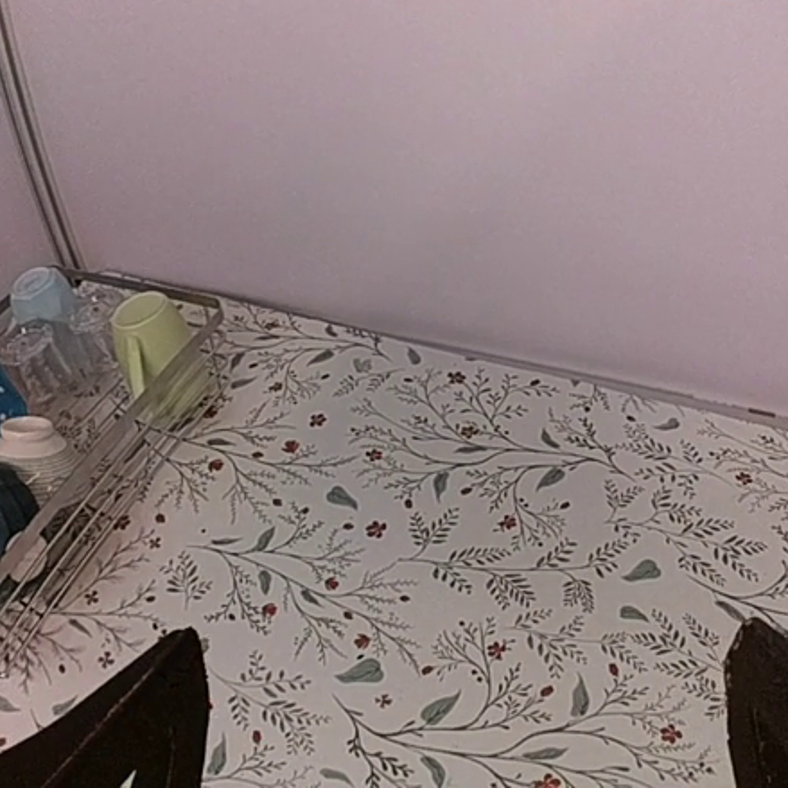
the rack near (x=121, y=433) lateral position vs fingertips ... Left: 27.2 cm.
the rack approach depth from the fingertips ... 31.4 cm.
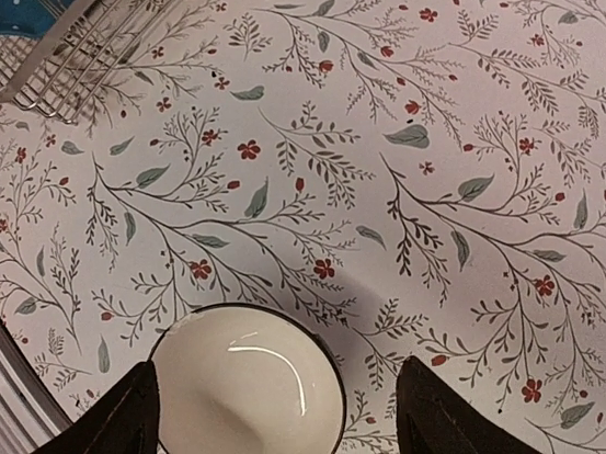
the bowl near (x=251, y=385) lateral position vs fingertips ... Left: 1.4 cm.
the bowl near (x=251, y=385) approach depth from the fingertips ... 9.1 cm.
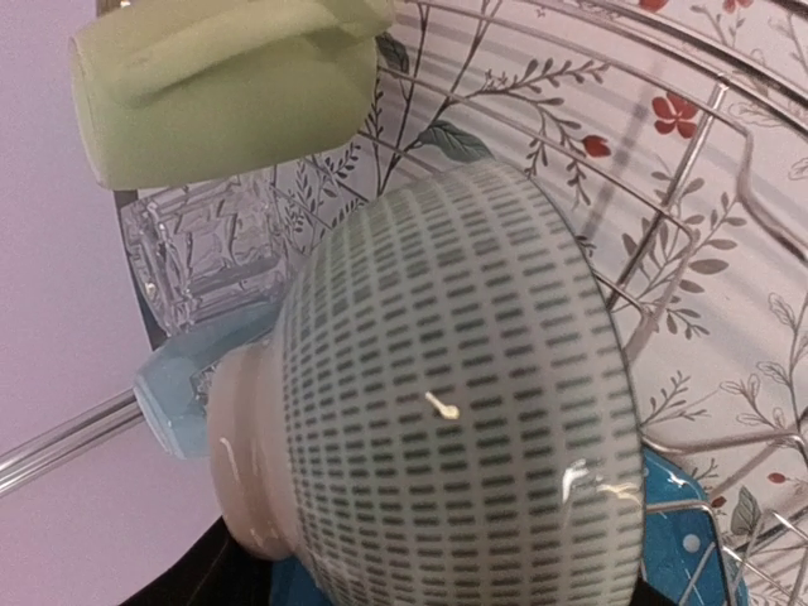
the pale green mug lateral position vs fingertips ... Left: 5.9 cm.
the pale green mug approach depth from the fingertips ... 5.6 cm.
